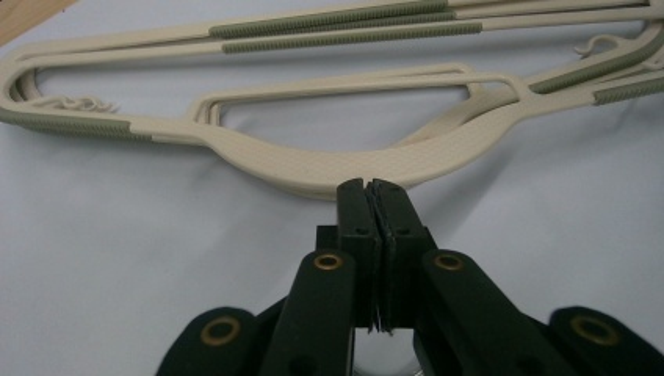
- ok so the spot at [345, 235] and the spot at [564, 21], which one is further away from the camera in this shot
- The spot at [564, 21].
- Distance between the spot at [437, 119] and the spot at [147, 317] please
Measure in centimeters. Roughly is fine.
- 17 cm.
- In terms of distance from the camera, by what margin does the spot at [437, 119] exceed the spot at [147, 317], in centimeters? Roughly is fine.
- 3 cm.
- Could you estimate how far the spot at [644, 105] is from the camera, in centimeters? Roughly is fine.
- 18 cm.
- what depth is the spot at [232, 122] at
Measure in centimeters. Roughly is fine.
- 19 cm.
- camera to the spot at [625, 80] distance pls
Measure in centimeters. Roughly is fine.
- 16 cm.
